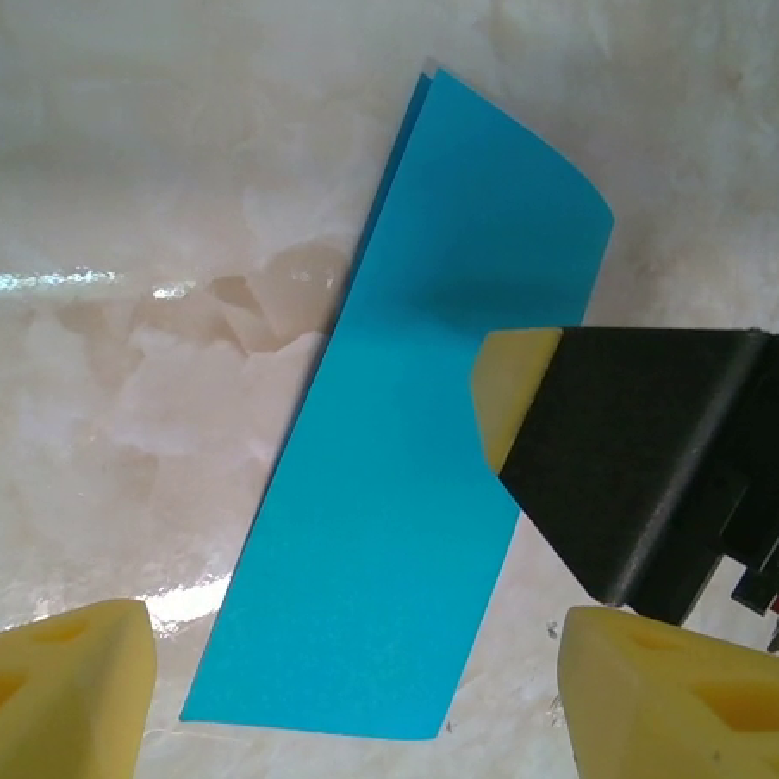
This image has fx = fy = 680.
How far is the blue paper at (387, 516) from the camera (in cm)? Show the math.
Real span ≈ 19.7 cm
Opposite edges: (307, 729), (532, 136)
Span in pixels = √((532 - 307)² + (729 - 136)²) = 634 px
Depth = focal length · real span / span in pixels = 680 · 19.7 / 634 = 21.1 cm
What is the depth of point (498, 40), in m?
0.199
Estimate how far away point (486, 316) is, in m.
0.216
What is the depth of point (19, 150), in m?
0.135
